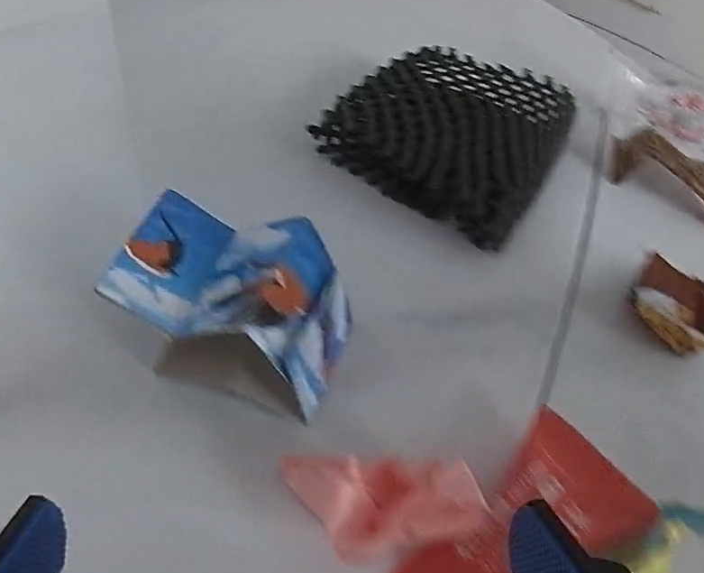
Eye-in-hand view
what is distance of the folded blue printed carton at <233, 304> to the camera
16.4 cm
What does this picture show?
Assorted scraps of packaging and a piece of black mesh lie scattered on a pale surface, with two dark blue gripper tips at the bottom edge.
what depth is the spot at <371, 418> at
18.8 cm
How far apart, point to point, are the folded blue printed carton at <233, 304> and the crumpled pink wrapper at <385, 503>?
7.4 cm
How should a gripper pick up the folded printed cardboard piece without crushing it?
Pinch it gently by a raised fold or edge, using light force.
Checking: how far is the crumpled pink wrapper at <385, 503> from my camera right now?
15.1 cm
